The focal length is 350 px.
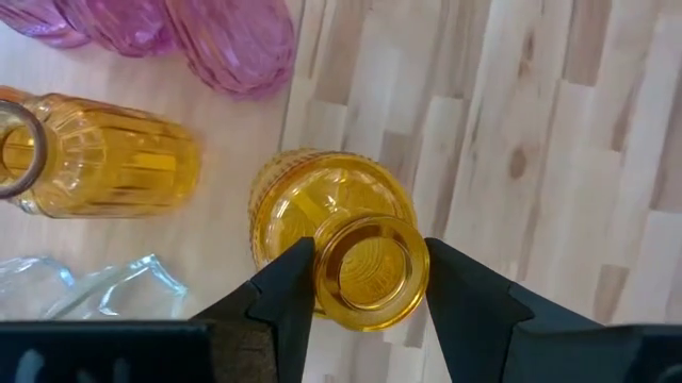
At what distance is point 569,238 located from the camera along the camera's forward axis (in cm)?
38.4

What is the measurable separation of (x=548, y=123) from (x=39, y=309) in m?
0.47

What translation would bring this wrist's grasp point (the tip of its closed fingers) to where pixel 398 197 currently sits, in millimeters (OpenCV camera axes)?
(10, -18, 20)

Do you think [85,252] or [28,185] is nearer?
[28,185]

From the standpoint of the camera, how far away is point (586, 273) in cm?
38.6

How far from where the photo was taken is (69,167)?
14.1 centimetres

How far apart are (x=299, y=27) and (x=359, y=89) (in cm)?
9.4

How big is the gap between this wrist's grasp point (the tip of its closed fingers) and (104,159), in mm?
130

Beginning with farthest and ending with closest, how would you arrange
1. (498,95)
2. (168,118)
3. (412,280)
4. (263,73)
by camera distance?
(498,95)
(168,118)
(263,73)
(412,280)

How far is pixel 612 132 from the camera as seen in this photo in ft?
1.25

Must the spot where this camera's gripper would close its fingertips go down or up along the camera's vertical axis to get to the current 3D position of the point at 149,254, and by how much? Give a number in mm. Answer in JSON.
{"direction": "down", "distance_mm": 22}

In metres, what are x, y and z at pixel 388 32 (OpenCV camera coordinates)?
(0.049, -0.177, 0.375)

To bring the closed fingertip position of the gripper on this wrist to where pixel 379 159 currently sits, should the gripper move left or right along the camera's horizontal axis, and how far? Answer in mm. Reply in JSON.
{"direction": "right", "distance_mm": 30}

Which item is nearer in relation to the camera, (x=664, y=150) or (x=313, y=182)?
(x=313, y=182)

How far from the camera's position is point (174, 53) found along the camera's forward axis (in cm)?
22.8

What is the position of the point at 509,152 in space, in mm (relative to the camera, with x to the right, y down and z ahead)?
(185, -46, 381)

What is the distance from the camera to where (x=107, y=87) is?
0.749 feet

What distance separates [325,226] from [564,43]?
40.8 centimetres

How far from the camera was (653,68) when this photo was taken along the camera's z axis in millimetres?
380

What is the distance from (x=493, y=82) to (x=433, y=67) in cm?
6.9

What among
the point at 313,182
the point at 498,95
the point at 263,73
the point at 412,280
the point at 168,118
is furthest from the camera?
the point at 498,95

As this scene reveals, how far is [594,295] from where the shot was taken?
1.269 ft

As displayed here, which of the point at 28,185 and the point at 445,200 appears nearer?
the point at 28,185

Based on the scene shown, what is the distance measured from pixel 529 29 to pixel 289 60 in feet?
0.99

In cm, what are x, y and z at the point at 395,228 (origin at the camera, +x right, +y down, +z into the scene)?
(1.5, 0.9, 9.6)

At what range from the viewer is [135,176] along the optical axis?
17.6 cm

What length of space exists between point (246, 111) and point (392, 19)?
0.754ft
